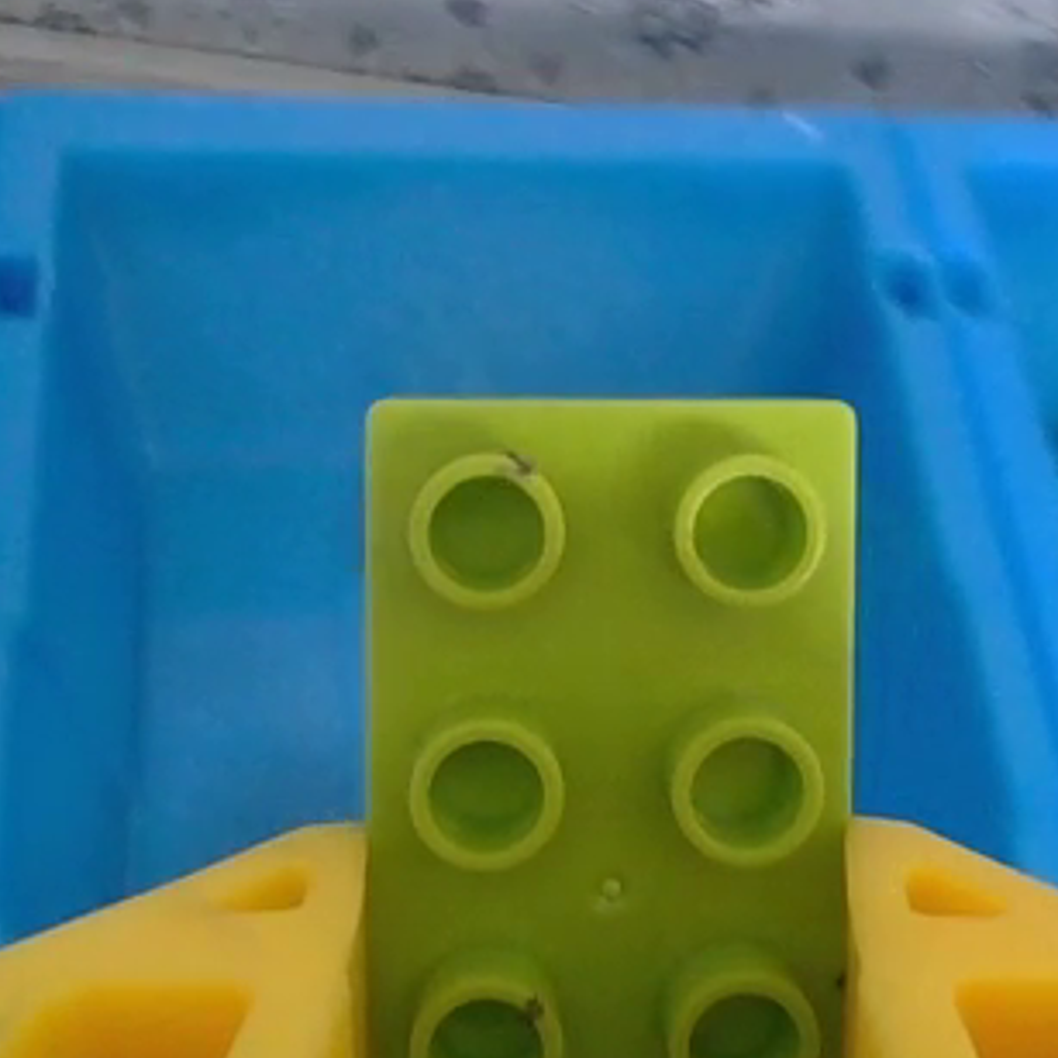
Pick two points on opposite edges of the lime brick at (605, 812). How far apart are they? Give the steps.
Physical size ≈ 2.9 cm
Edges: (371, 811), (846, 815)
Size in pixels = √((846 − 371)² + (815 − 811)²) = 475 px
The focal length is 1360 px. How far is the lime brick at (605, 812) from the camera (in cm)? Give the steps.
Distance from the camera = focal length × physical size ÷ size in pixels = 1360 × 2.9 ÷ 475 = 8.3 cm
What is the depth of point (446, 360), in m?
0.273
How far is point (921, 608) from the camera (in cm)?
21.4
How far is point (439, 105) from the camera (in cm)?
22.8
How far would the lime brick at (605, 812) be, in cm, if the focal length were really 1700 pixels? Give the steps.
Distance from the camera = focal length × physical size ÷ size in pixels = 1700 × 2.9 ÷ 475 = 10.4 cm
